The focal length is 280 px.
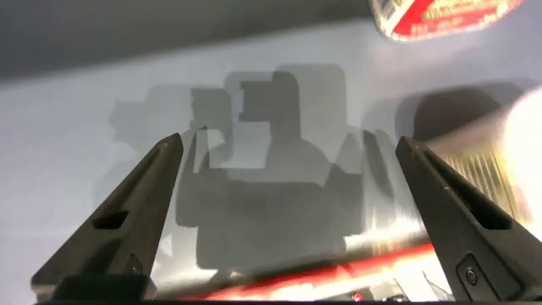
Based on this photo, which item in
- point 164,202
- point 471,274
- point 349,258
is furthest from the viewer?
point 349,258

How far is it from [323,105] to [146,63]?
112 mm

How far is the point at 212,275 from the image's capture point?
0.143 meters

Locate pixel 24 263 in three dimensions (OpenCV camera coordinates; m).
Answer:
(-0.130, 0.055, 0.143)

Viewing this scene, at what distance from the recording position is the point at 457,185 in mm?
93

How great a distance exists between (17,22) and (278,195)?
20.0 centimetres

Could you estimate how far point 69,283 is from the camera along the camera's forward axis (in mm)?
60

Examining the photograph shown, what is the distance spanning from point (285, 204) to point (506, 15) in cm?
18.3

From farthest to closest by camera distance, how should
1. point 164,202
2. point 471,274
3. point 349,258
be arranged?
point 349,258
point 164,202
point 471,274

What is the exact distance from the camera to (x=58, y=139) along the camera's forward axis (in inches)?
6.21

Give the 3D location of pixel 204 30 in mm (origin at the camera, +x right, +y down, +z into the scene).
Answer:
(-42, -81, 173)

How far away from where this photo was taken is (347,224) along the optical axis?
0.148 meters

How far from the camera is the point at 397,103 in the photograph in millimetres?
163

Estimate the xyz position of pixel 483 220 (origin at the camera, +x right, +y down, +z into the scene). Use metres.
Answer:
(0.065, 0.019, 0.083)

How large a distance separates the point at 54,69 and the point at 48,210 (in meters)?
0.086

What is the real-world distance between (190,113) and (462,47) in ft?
0.559

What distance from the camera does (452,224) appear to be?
86mm

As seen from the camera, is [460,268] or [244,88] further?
[244,88]

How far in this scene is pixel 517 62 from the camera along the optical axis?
16.4cm

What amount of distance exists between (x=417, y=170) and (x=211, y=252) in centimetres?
10.7

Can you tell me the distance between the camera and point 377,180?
15.4 cm

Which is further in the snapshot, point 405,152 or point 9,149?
point 9,149

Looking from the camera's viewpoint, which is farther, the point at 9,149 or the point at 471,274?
the point at 9,149
